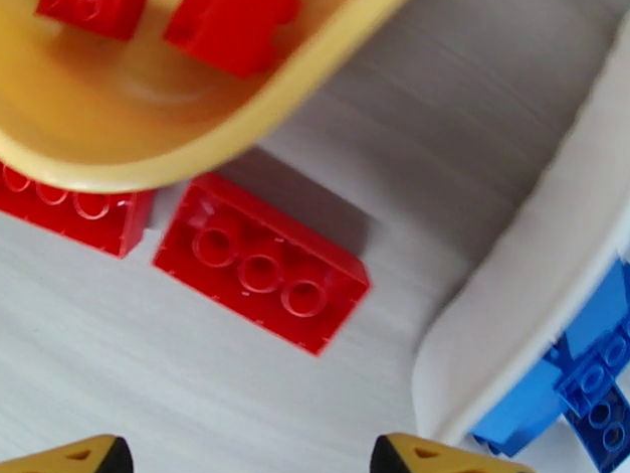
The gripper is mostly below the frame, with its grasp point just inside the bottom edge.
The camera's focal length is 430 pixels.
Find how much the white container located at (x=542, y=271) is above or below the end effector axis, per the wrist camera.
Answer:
1.3 inches up.
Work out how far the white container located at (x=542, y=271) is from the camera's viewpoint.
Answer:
3.9 inches.
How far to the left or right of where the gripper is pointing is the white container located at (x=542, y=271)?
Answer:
3.1 inches to the right.
